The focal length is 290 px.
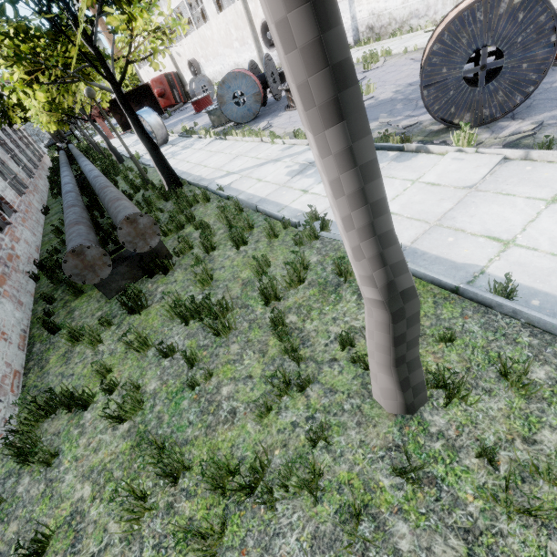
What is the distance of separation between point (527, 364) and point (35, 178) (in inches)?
1024

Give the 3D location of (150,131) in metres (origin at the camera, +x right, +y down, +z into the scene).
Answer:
(-7.19, -8.24, 16.52)

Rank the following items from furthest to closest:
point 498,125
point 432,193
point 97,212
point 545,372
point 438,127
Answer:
1. point 97,212
2. point 438,127
3. point 498,125
4. point 432,193
5. point 545,372

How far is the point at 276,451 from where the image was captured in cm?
277

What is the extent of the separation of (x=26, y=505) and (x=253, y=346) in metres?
3.07

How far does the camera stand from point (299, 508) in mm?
2388

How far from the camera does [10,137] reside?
23199 millimetres

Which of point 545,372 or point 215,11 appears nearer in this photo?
point 545,372

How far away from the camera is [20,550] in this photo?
9.52 feet

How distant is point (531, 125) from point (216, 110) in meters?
14.2

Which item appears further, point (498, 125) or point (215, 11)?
point (215, 11)

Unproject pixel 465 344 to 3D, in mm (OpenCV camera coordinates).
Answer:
(1870, 661, 2919)

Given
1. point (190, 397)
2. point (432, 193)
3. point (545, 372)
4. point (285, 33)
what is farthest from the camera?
point (432, 193)

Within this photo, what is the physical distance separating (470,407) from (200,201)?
25.1ft

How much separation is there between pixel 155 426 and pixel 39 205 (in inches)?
669

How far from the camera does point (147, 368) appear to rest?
4.19 meters

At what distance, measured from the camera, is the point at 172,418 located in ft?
11.3

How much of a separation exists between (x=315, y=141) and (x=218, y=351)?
330cm

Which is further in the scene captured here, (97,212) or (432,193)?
(97,212)

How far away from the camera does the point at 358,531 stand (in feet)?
7.10

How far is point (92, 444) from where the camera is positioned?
3.55m

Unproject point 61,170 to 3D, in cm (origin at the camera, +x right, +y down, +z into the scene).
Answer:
(-1110, -549, 1496)

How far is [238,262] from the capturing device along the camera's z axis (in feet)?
17.9
